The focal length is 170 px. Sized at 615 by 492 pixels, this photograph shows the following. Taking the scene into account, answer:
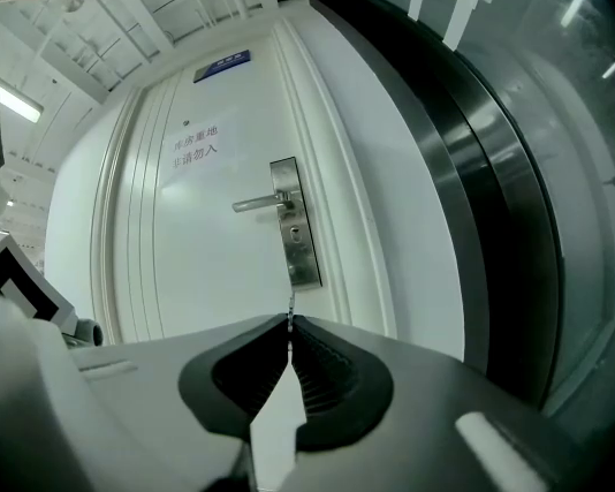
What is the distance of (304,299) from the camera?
1.301ft

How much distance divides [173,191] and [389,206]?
2.085 feet

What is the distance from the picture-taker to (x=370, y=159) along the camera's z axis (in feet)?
1.243

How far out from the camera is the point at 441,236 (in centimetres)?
34.8

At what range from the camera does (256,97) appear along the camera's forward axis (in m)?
0.452

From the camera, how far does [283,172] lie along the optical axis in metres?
0.416

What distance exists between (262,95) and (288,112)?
0.144 metres

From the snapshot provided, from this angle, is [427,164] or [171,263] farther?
[171,263]

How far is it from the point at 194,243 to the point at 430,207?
0.618m

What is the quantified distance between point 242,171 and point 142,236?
0.438 metres

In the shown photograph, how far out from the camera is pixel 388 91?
37.9 centimetres

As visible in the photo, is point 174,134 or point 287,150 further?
point 174,134

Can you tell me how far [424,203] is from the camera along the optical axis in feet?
1.175

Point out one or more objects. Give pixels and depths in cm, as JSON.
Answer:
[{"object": "keyhole", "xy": [295, 235], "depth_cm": 39.6}]

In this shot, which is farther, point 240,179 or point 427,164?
point 240,179

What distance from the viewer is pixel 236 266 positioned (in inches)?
16.46

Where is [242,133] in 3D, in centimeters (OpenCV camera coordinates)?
(-19.7, -34.2, 44.5)

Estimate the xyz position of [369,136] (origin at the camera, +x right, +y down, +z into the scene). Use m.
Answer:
(0.161, -0.277, 0.383)
